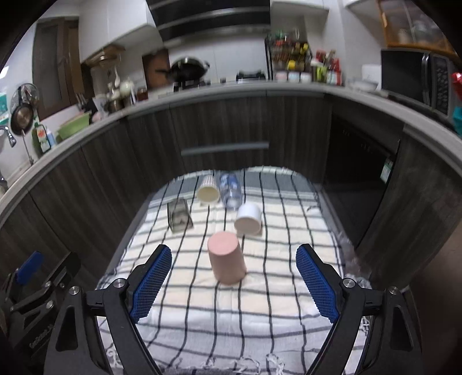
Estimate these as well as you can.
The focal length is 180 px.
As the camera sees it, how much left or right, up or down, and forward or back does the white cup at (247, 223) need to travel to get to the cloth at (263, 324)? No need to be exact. right: 0.02 m, then down: 0.18 m, then back: 0.17 m
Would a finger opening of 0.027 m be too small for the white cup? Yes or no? yes
